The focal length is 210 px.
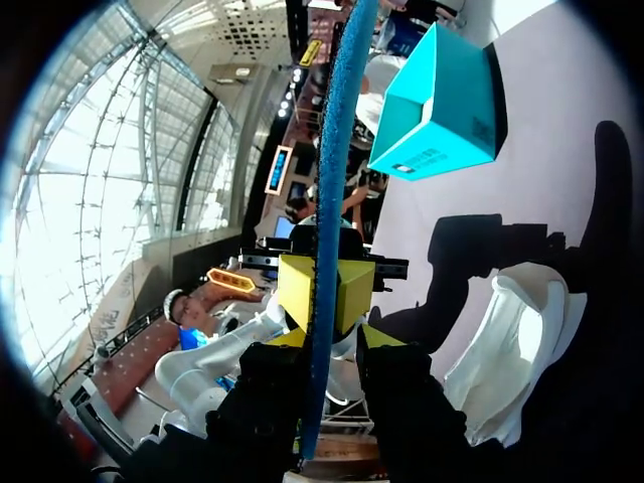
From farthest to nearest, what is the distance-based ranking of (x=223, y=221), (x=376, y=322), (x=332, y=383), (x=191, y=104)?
(x=223, y=221)
(x=191, y=104)
(x=332, y=383)
(x=376, y=322)

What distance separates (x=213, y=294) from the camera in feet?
14.590

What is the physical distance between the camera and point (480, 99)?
23.7 centimetres

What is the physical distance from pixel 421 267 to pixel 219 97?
6836mm

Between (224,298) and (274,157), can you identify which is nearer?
(224,298)

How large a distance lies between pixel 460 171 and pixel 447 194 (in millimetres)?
61

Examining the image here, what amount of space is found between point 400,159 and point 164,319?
170.10 inches

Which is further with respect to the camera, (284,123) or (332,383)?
(284,123)

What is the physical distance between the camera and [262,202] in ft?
22.552

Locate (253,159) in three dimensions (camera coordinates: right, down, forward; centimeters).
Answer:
(-275.6, -291.9, 621.2)

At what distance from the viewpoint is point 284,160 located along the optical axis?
6420mm

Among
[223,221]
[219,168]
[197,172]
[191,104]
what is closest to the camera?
[191,104]

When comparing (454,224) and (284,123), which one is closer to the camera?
(454,224)

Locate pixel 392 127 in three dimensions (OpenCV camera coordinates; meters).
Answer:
(0.178, -0.377, 0.572)

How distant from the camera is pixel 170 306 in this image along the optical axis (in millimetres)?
788

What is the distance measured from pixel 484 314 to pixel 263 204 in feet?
24.153

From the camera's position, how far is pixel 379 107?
980mm

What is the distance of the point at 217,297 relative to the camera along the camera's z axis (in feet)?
14.516

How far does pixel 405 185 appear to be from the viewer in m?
0.648

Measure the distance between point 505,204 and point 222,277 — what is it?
552.1cm

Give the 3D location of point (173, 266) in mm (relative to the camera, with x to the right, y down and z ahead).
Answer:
(-4226, 483, 4307)

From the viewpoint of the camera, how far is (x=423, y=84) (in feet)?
1.448

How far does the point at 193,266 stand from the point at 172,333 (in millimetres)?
3018
